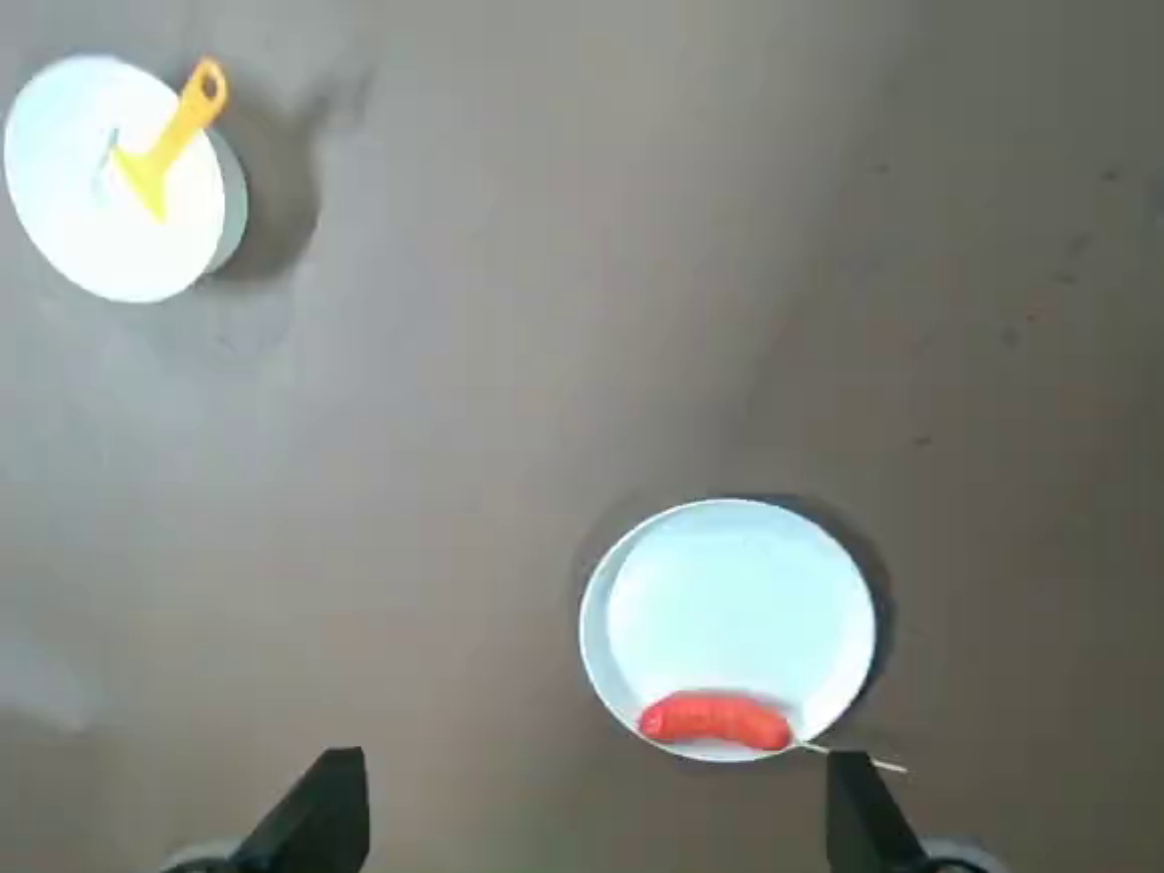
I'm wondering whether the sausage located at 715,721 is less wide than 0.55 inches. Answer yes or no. no
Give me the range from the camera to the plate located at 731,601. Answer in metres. 0.496 metres
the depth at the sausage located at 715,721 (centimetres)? 49.5 centimetres
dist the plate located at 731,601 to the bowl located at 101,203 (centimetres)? 44.0 centimetres
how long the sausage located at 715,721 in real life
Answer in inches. 3.7 inches
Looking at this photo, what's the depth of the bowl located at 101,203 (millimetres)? 442 millimetres
